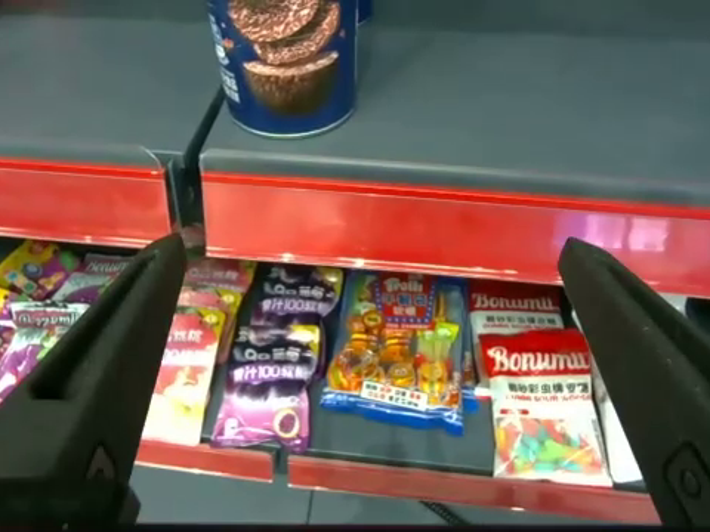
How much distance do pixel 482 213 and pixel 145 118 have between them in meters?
0.17

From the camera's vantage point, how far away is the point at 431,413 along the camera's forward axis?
0.54 metres

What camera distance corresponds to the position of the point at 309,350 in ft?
1.94

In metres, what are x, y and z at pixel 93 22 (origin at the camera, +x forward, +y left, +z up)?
(0.308, 0.169, 0.157)

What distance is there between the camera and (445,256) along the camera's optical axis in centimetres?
22.0

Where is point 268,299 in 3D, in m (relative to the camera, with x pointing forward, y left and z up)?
(0.642, 0.116, -0.046)

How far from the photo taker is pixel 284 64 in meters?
0.20

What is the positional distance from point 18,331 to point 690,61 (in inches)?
27.97

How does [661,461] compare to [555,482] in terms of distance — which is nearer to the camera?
[661,461]

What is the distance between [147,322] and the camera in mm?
99

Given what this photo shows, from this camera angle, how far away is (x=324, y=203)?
0.22 meters

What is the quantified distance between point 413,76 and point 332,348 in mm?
389

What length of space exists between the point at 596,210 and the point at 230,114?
0.582ft

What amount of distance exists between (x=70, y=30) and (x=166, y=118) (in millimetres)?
131

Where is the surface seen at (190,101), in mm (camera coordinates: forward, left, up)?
(251, 87, 86)

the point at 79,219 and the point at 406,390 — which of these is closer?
the point at 79,219

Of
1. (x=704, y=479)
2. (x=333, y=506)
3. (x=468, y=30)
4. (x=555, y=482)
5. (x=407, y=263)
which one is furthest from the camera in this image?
(x=333, y=506)

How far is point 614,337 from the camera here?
0.336 ft

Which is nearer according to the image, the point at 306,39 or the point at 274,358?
the point at 306,39

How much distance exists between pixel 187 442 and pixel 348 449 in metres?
0.18

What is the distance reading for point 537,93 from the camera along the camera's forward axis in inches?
10.06

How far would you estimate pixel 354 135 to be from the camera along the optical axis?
0.754 ft

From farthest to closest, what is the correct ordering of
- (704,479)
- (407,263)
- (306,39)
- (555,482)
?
(555,482) → (407,263) → (306,39) → (704,479)
